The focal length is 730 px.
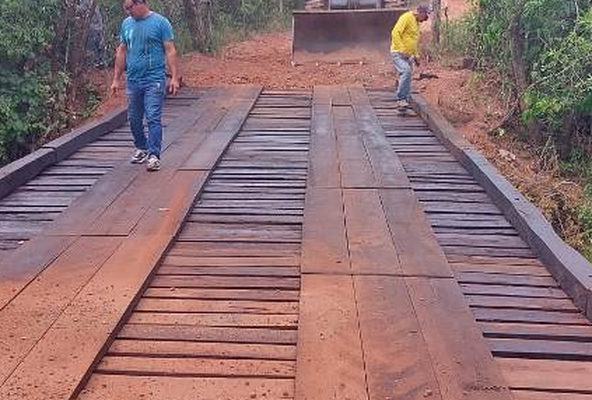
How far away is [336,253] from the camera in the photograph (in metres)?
4.46

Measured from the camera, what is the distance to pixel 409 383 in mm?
3006

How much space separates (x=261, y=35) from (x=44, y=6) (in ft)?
24.8

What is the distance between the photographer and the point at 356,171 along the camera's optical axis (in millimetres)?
6399

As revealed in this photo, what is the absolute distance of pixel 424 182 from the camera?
20.3ft

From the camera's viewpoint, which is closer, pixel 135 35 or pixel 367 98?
pixel 135 35

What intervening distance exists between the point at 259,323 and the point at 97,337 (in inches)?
30.0

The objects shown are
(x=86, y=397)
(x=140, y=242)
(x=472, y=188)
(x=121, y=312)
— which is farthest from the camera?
(x=472, y=188)

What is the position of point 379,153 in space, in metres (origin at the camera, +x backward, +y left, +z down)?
(-7.10, -0.82, -0.46)

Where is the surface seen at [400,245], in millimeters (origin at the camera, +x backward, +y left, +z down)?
(-4618, -667, 288)

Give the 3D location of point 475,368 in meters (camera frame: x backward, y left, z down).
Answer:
(-3.13, -0.77, 0.72)

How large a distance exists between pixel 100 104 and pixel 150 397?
8.81 metres

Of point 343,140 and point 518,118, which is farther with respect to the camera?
point 518,118

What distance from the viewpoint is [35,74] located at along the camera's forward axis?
10264mm

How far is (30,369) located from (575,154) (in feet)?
30.2

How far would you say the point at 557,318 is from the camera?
373 centimetres

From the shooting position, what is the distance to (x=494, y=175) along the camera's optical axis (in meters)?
5.95

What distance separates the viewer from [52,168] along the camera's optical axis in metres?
6.70

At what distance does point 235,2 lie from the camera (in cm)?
1757

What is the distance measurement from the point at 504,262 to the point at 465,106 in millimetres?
6721

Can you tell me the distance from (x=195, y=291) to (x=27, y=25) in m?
6.88

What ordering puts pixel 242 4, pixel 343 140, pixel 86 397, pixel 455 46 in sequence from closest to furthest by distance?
pixel 86 397 → pixel 343 140 → pixel 455 46 → pixel 242 4

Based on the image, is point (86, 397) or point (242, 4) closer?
point (86, 397)
